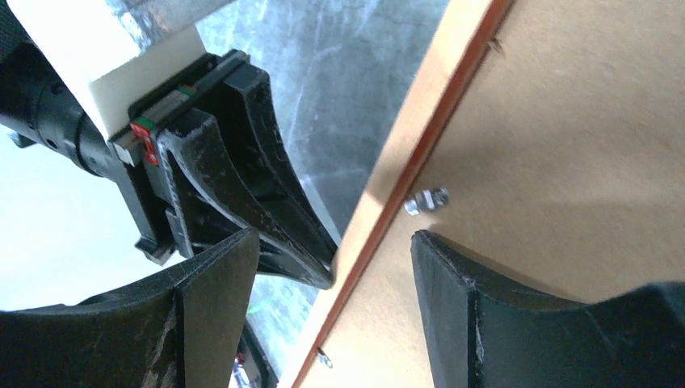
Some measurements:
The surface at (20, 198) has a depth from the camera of 51.3 centimeters.
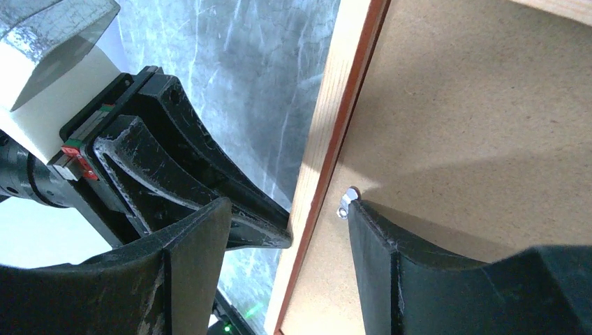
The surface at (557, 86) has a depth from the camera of 7.9 centimeters.
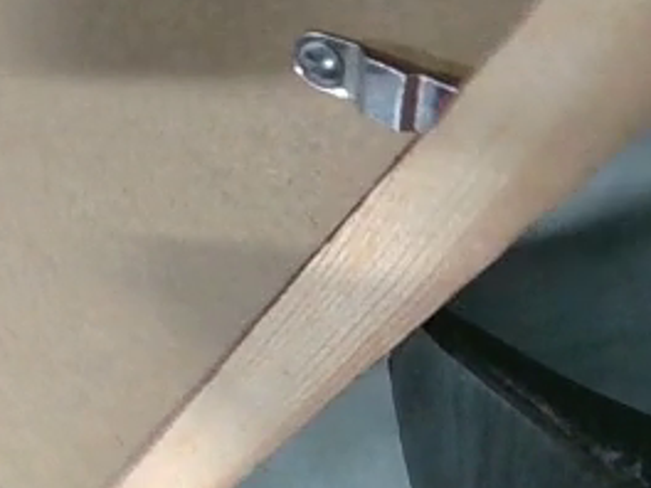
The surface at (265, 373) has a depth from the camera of 15.6 centimeters.
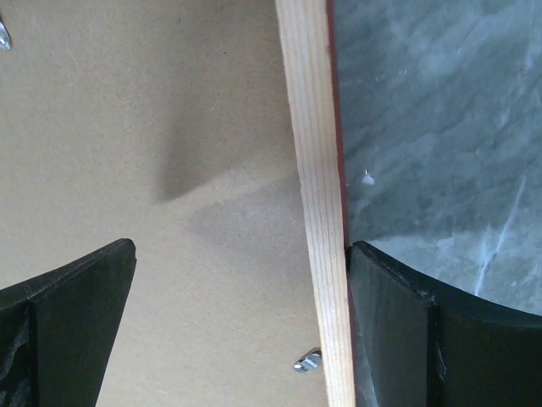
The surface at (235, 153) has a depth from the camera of 15.2 centimeters.
